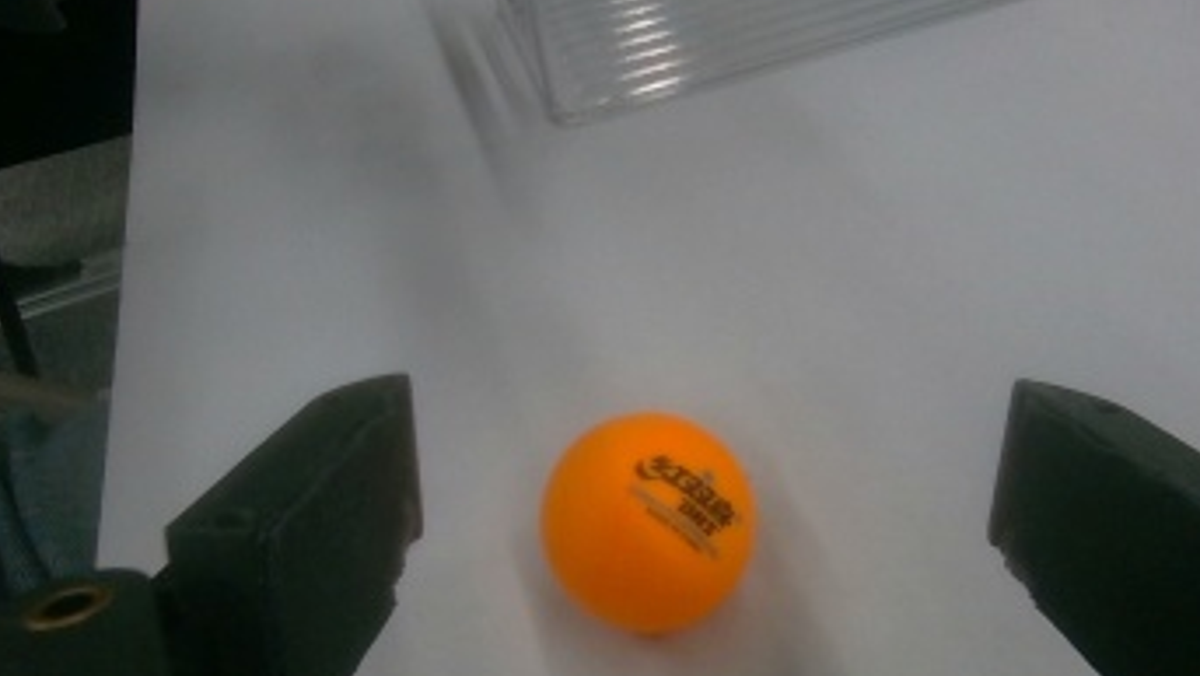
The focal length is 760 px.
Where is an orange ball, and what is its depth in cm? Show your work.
Position in the image: (648, 509)
Edges: (648, 415), (648, 632)
Span in the image = 632 − 415 = 217 px
Actual span ≈ 3.7 cm
Depth = focal length × actual span / span in the image = 760 × 3.7 / 217 = 13.0 cm
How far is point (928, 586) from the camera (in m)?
0.154
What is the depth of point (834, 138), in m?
0.240
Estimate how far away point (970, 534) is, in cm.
16.0
